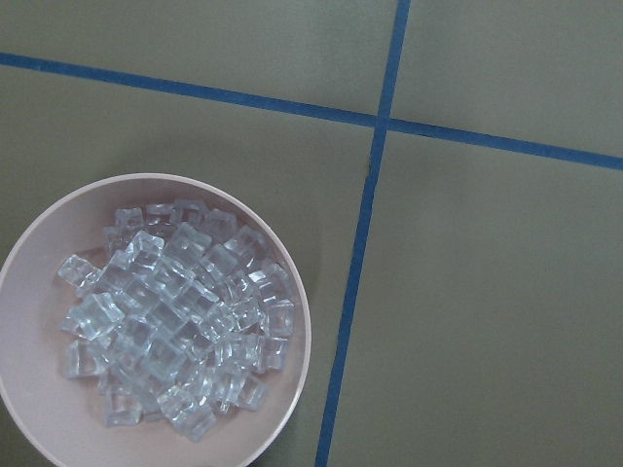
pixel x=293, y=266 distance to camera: 28.1 cm.
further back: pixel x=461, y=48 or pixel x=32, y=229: Pixel x=461, y=48.
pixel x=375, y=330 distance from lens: 37.4 cm.
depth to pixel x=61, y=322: 33.2 cm.
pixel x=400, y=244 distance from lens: 37.3 cm.
